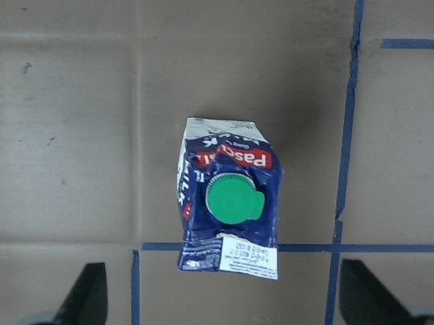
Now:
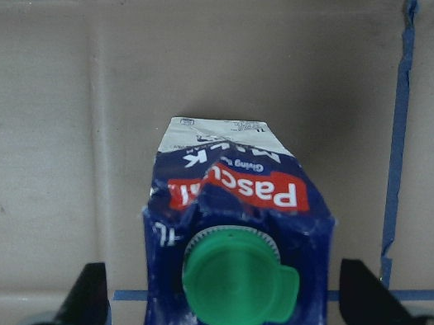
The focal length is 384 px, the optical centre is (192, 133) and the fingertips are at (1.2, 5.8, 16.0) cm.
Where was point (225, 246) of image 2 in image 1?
[228, 182]
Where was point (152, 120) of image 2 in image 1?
[174, 120]
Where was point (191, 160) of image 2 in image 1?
[208, 143]
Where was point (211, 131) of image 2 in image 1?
[216, 127]
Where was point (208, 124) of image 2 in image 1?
[214, 122]
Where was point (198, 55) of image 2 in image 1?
[208, 75]
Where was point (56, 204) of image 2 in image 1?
[102, 178]
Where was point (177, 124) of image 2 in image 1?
[193, 122]
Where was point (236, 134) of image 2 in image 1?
[233, 129]
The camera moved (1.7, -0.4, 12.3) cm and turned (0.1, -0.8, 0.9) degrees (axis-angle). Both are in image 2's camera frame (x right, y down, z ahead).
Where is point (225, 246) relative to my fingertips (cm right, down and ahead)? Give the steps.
Match in image 1: (228, 182)
Lens distortion: small
Corrected for the turn = (228, 182) rotated by (-0.1, 0.8, -0.9) degrees = (234, 182)
Parallax in y = 182 - 246 = -64 px
Pixels from centre = 182 - 133 = 49 px
Depth = (focal length * move down - pixels from centre * move ahead) / parallax = (384 * (-0.4) - 49 * 12.3) / (-64) = (-153.6 - 602.7) / (-64) = -756.3 / (-64) = 11.8 cm
Right of the camera = (x - centre x) * depth / focal length = (225 - 192) * 11.8 / 384 = 1.0 cm
Down from the camera = (y - centre y) * depth / focal length = (246 - 133) * 11.8 / 384 = 3.5 cm
From the fingertips = (right, down, depth) - fingertips = (1.0, 3.5, 11.8) - (1.2, 5.8, 16.0) = (-0.2, -2.3, -4.2) cm
Between the fingers? no
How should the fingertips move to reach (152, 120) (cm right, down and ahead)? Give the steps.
Match in image 1: (174, 120)
Lens distortion: small
Corrected for the turn = (174, 120) rotated by (-0.1, 0.8, -0.9) degrees = (179, 121)
Parallax in x = 179 - 152 = 27 px
Pixels from centre = 179 - 192 = -13 px
Depth = (focal length * move right - pixels from centre * move ahead) / parallax = (384 * 1.7 - (-13) * 12.3) / 27 = (652.8 - (-159.9)) / 27 = 812.7 / 27 = 30.1 cm
Right of the camera = (x - centre x) * depth / focal length = (152 - 192) * 30.1 / 384 = -3.1 cm
Down from the camera = (y - centre y) * depth / focal length = (120 - 133) * 30.1 / 384 = -1.0 cm
From the fingertips = (right, down, depth) - fingertips = (-3.1, -1.0, 30.1) - (1.2, 5.8, 16.0) = (-4.3, -6.8, 14.1) cm
Between the fingers? no
